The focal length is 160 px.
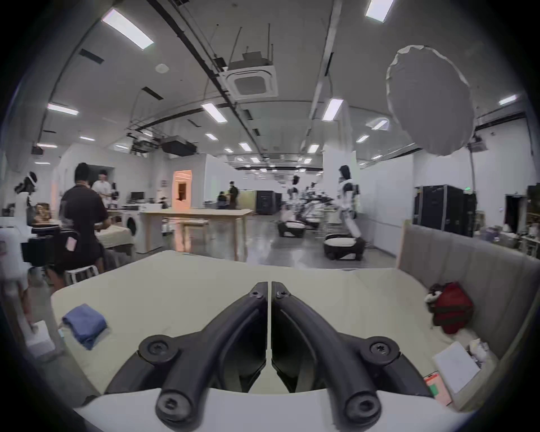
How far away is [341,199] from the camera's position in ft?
7.89

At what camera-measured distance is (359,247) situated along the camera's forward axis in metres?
2.22

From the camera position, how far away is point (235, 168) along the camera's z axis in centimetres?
891.1

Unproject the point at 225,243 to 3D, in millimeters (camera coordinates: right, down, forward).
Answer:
(-947, 597, 3308)

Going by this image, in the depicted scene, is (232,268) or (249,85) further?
(249,85)

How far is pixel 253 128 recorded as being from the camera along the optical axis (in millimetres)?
7982

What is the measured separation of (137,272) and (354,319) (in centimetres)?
124.8

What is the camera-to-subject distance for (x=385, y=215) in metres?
2.52

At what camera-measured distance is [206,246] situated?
119.44 inches

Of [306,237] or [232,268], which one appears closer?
[232,268]

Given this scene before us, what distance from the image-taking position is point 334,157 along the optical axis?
17.970ft

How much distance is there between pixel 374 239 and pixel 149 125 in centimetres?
758.6

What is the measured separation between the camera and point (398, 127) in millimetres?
5318

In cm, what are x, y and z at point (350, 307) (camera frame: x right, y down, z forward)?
(37.1, 42.0, 59.8)

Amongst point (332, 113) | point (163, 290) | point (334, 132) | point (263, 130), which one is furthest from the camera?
point (263, 130)

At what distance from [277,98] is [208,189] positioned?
503.9 centimetres

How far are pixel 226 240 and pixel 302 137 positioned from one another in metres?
7.51

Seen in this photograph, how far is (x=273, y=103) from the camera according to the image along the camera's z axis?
18.675 ft

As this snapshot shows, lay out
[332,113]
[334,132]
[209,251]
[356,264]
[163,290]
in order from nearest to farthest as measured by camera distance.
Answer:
[163,290] < [356,264] < [209,251] < [332,113] < [334,132]

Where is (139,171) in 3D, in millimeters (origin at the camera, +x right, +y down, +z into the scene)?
(-6072, -2088, 5632)

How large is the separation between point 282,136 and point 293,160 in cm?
163.6

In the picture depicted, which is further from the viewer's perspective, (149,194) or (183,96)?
(149,194)

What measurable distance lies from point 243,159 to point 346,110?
5840 millimetres
